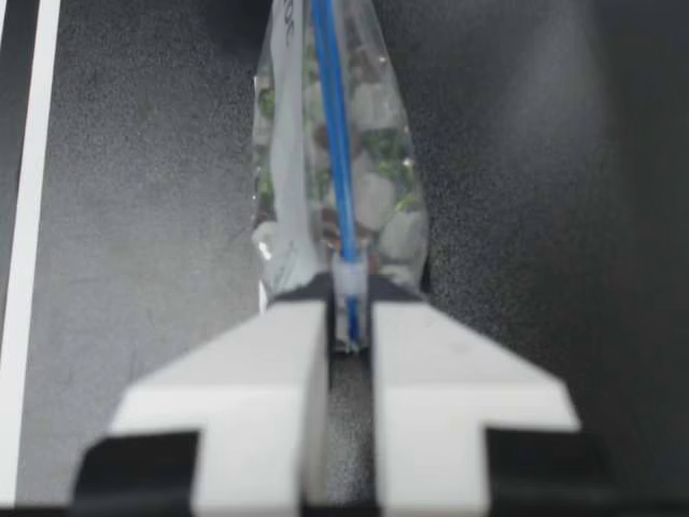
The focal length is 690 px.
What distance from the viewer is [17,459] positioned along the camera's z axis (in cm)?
26.4

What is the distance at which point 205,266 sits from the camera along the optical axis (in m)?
0.286

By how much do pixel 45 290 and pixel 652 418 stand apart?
25.3cm

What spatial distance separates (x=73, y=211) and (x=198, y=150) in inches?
2.33

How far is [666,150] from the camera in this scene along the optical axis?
0.309m

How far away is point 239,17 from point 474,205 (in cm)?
14.0

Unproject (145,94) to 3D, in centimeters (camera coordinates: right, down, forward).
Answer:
(-8.8, -7.9, 30.9)

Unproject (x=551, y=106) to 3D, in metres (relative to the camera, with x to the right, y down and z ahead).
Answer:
(0.096, -0.075, 0.314)

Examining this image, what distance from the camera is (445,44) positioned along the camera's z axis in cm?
32.1

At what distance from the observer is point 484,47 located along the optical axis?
0.322m

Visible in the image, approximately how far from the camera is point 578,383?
279 millimetres

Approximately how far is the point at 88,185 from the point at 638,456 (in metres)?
0.254

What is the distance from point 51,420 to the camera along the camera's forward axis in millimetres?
268

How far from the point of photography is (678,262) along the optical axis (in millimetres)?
294

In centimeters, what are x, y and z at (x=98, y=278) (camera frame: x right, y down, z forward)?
(-10.1, 0.4, 28.4)

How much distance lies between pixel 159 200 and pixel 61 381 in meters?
0.084

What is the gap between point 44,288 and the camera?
0.283m

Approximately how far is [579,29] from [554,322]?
14.5 cm
